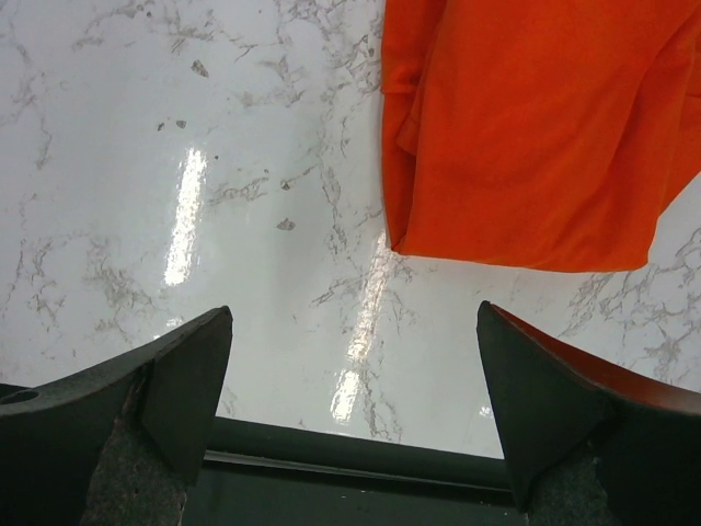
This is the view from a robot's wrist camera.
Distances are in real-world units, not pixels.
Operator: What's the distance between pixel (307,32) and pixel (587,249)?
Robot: 22.1 cm
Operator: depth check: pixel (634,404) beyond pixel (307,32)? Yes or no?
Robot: no
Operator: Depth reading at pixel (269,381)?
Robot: 29.4 cm
